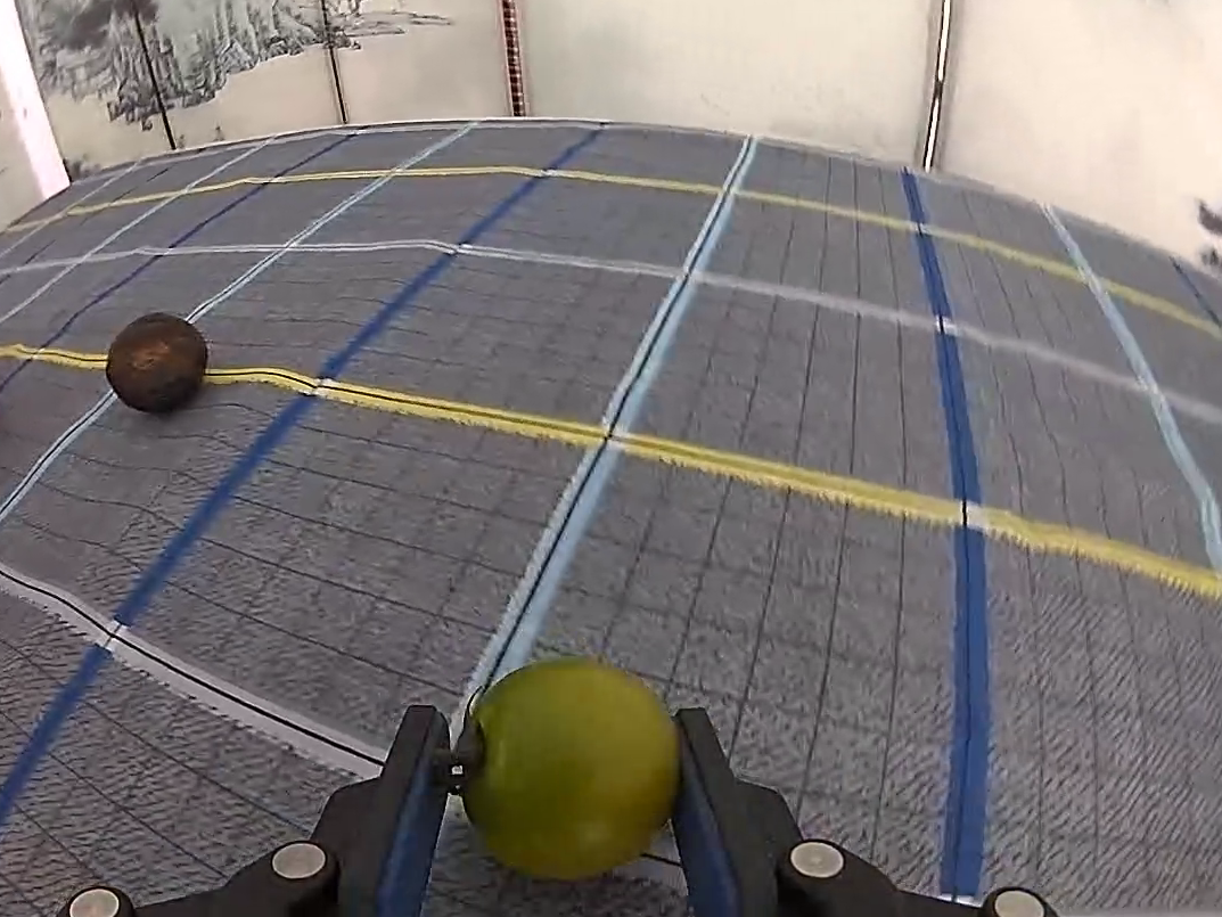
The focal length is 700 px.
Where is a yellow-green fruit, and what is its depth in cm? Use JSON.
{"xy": [574, 784], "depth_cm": 9.4}
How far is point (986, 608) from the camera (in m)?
0.149
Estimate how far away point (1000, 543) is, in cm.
16.2
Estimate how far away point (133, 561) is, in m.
0.180
